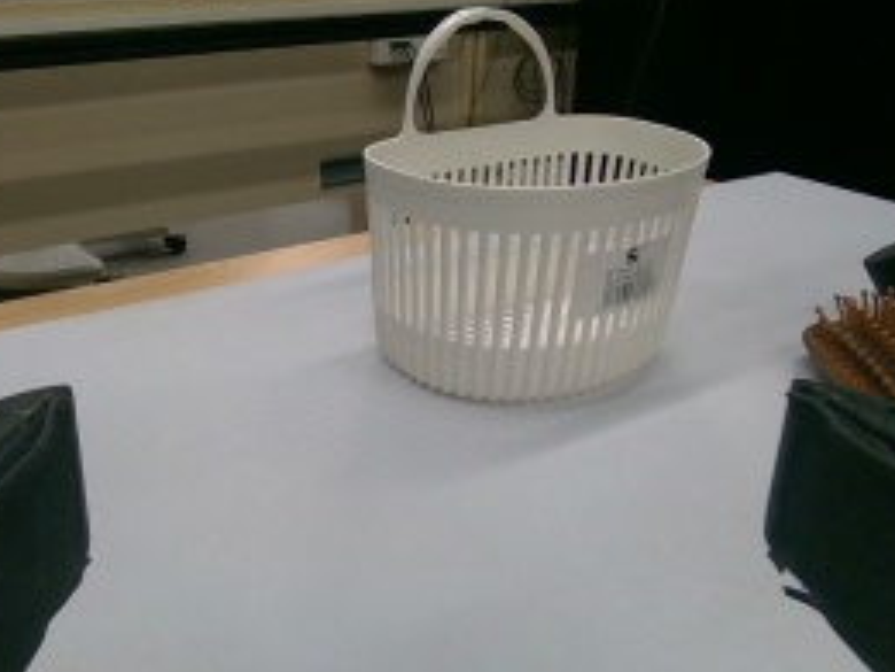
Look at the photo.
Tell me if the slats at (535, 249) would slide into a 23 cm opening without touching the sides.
Yes

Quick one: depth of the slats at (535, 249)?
Roughly 11.7 in

